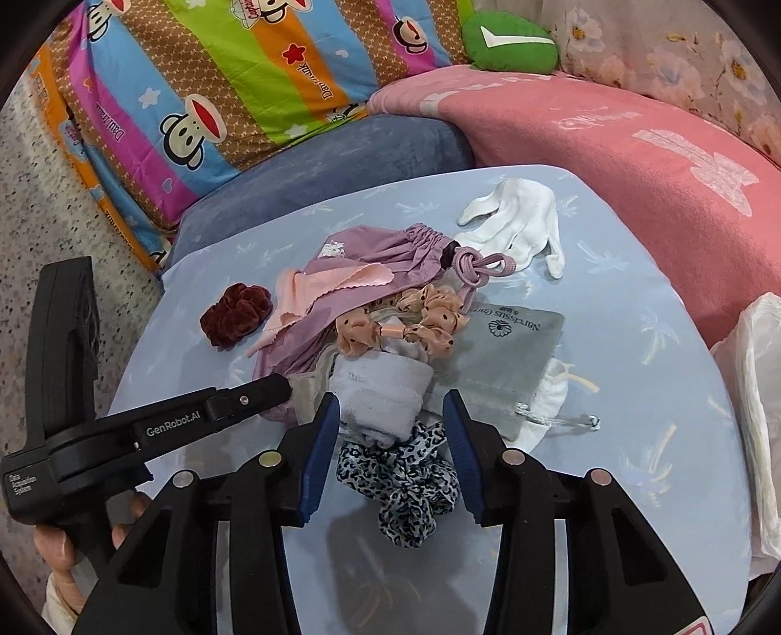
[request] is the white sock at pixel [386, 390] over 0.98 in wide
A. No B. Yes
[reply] B. Yes
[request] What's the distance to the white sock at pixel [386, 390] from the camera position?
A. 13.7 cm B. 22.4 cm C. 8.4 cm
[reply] A. 13.7 cm
